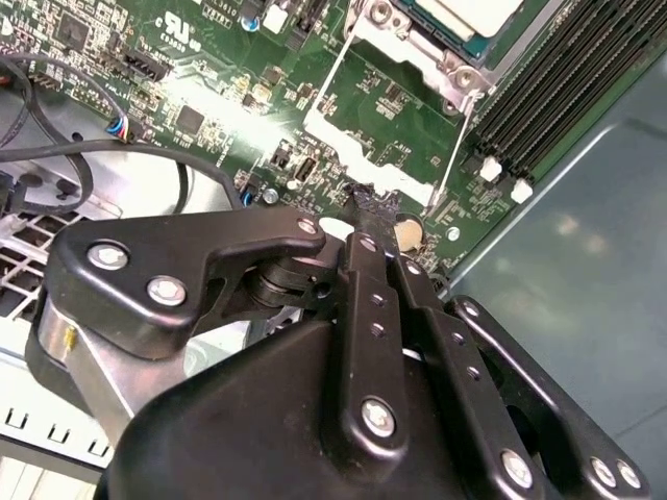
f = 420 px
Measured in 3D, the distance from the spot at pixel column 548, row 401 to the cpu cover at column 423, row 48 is 14 centimetres.
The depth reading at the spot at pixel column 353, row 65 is 18 centimetres.
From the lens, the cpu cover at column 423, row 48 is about 17 centimetres away.
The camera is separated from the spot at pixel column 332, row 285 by 12 centimetres.
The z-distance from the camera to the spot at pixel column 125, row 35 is 18 centimetres.
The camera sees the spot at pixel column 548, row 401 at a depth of 10 centimetres.
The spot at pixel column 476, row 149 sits 19 centimetres from the camera.
